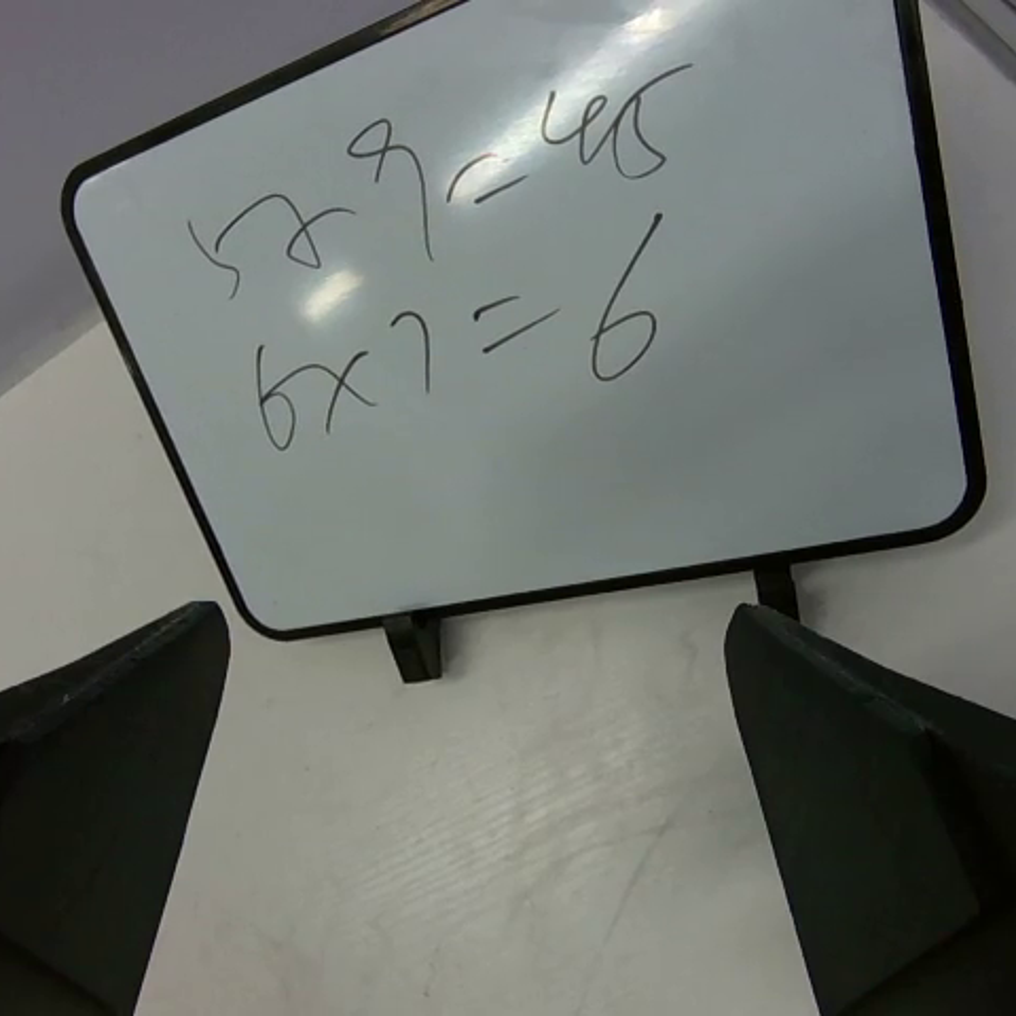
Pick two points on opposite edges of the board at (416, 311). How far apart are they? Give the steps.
Actual size ≈ 29.5 cm
Edges: (126, 355), (949, 231)
Size in the image = sqrt((949 - 126)^2 + (355 - 231)^2) = 832 px
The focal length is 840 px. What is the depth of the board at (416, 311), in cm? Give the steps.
Distance = focal length * actual size / size in the image = 840 * 29.5 / 832 = 29.8 cm
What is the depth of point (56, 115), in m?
0.42
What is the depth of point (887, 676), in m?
0.10
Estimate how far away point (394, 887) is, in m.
0.34
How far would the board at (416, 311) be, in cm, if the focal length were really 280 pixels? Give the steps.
Distance = focal length * actual size / size in the image = 280 * 29.5 / 832 = 9.9 cm
